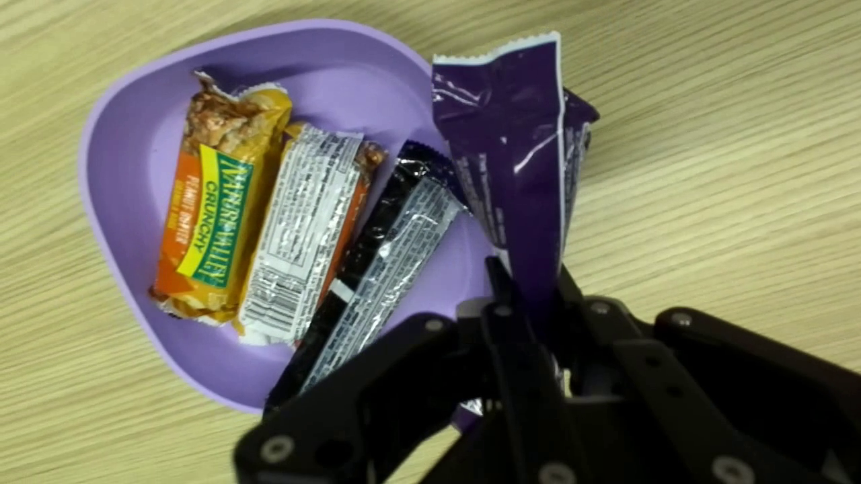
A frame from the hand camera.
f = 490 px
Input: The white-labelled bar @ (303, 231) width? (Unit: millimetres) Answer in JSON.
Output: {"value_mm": 38}
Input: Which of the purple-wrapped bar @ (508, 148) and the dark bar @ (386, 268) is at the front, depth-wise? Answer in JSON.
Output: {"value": "purple-wrapped bar"}
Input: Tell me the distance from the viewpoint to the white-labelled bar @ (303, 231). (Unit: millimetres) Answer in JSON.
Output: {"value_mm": 226}
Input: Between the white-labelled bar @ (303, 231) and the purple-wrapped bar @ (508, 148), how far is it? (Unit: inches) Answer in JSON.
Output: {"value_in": 5.1}
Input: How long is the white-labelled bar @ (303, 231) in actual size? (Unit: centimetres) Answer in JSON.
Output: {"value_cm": 10.9}
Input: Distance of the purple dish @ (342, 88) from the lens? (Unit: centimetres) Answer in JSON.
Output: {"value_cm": 23.2}
